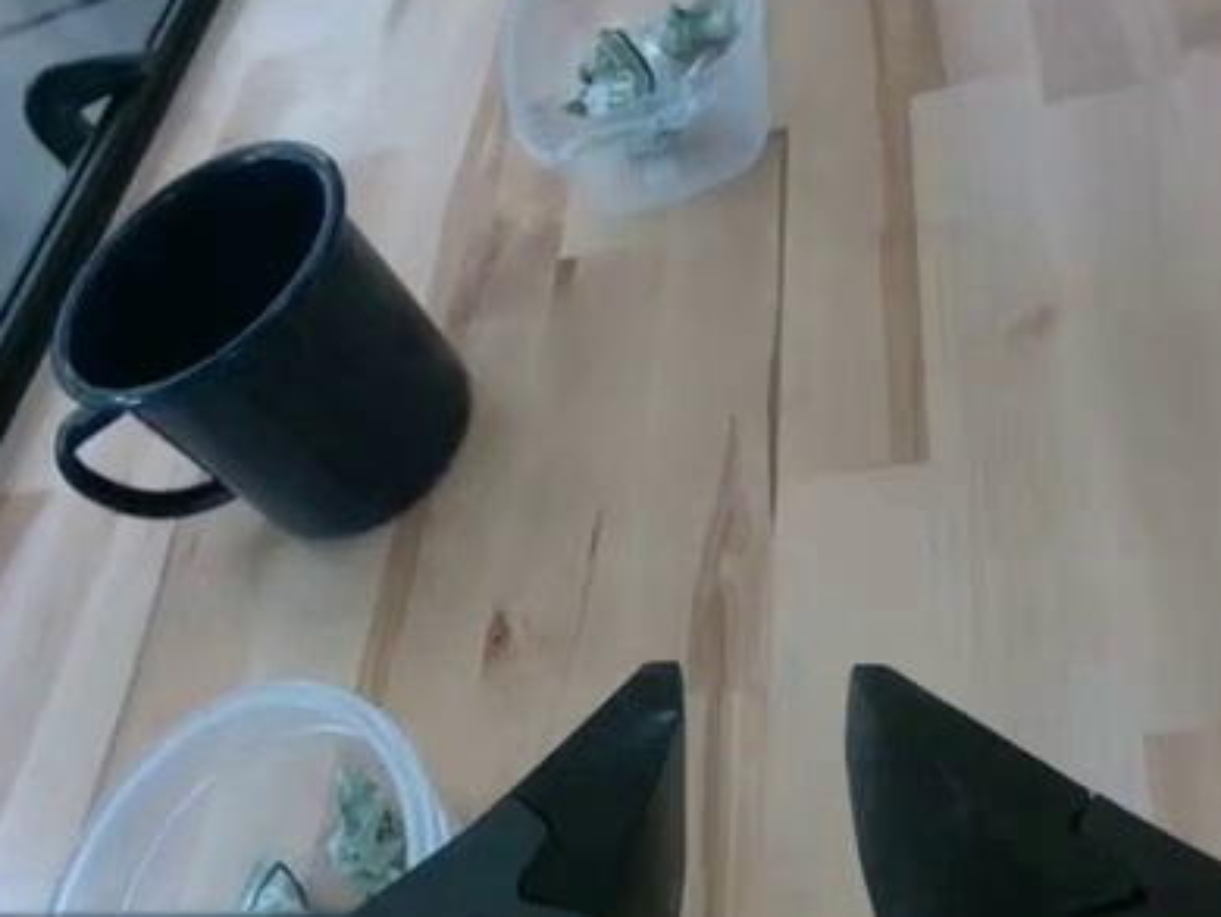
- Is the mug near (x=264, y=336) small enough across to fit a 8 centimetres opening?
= No.
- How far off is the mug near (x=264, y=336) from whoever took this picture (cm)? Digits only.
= 27.2
